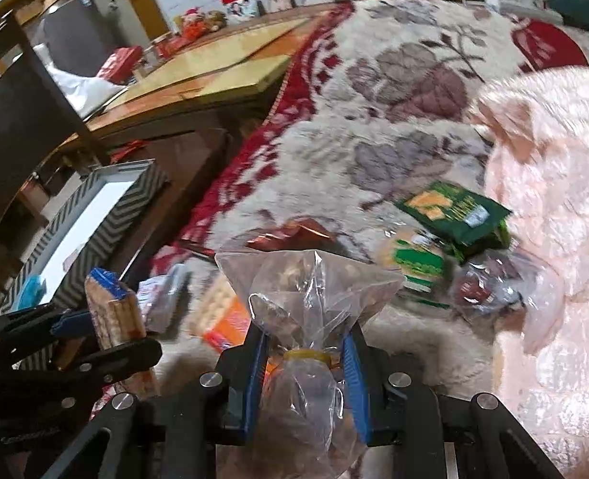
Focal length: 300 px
Which would the camera see as farther away: point (278, 77) or point (483, 309)?
point (278, 77)

Let me know the depth of point (56, 256). Give it in m.
0.384 meters

Check which of point (364, 6) and point (131, 147) is farther from the camera.
point (131, 147)

Work out which of point (550, 314) and point (232, 400) is closer to the camera.
point (232, 400)

Please compute the straight-line distance between point (278, 77) and point (232, 400). Give it in m.
0.611 meters

